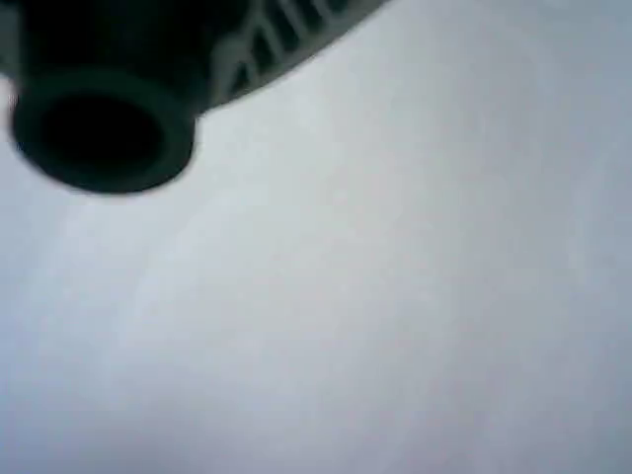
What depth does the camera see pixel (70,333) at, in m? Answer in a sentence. From where the picture was taken, pixel (70,333) is about 0.236 m away.
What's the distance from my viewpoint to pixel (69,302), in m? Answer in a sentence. The z-distance from the camera to pixel (69,302) is 0.229 m.
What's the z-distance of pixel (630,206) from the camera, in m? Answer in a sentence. Pixel (630,206) is at a depth of 0.206 m.
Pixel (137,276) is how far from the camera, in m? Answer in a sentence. The camera sees pixel (137,276) at a depth of 0.223 m.
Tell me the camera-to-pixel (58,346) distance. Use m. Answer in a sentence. The estimated depth of pixel (58,346) from the camera is 0.239 m.
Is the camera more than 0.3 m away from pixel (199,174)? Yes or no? no
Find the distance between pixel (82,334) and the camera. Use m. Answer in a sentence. The z-distance from the camera to pixel (82,334) is 0.236 m.
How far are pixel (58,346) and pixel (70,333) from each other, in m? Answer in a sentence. The distance of pixel (58,346) from pixel (70,333) is about 0.011 m.
